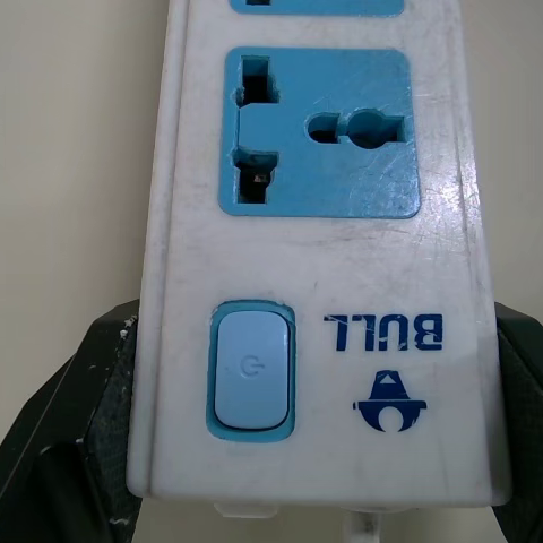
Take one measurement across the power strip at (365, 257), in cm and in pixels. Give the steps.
Real size: about 5.9 cm
Edges: (144, 257), (488, 257)
Size in the image = 488 - 144 = 344 px
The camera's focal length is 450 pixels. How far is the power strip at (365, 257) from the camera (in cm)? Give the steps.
Distance = focal length * real size / size in the image = 450 * 5.9 / 344 = 7.7 cm
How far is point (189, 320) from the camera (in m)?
0.07
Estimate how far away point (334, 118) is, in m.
0.08
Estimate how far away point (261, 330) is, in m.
0.07
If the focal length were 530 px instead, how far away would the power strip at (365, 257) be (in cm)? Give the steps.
Distance = focal length * real size / size in the image = 530 * 5.9 / 344 = 9.1 cm
